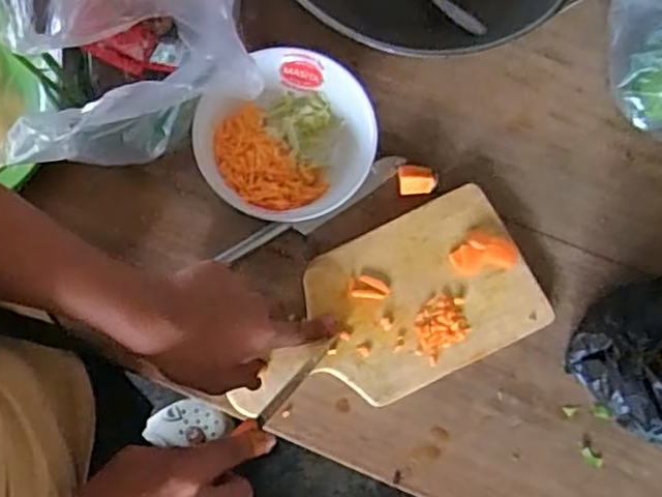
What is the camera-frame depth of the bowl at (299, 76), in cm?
62.2
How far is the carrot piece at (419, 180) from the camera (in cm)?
62.8
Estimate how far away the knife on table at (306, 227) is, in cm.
62.9
